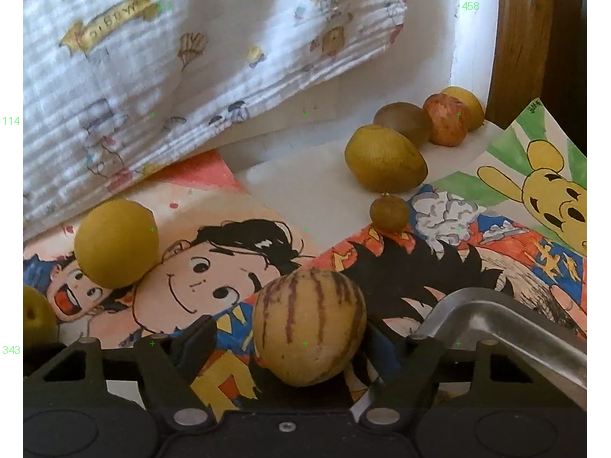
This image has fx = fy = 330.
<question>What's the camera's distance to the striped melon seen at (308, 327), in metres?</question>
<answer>0.11</answer>
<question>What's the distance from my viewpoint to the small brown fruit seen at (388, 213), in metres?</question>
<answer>0.23</answer>
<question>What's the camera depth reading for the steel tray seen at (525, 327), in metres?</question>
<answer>0.16</answer>
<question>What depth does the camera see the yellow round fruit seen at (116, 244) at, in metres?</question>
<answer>0.17</answer>
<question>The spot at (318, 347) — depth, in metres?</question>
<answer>0.11</answer>
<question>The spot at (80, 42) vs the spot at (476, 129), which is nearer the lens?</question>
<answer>spot at (80, 42)</answer>
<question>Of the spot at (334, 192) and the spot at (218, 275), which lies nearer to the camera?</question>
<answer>spot at (218, 275)</answer>
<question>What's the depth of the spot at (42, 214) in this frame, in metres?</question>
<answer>0.19</answer>
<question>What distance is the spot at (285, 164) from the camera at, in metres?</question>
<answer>0.32</answer>
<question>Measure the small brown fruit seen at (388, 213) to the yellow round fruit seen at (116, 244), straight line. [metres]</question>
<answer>0.18</answer>
